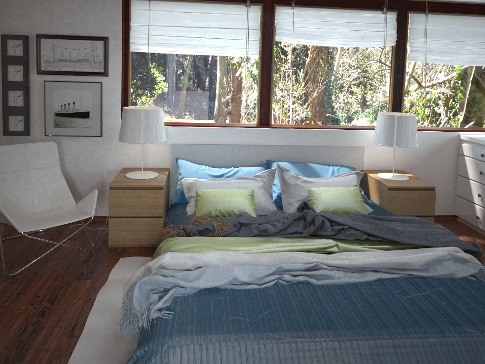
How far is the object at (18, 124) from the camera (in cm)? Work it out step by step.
Edges: (2, 123), (29, 123)
Physical size ≈ 24.4 cm
Apparent size = 29 - 2 = 27 px
Focal length ≈ 410 px
Distance = focal length × physical size / apparent size = 410 × 24.4 / 27 = 370.5 cm
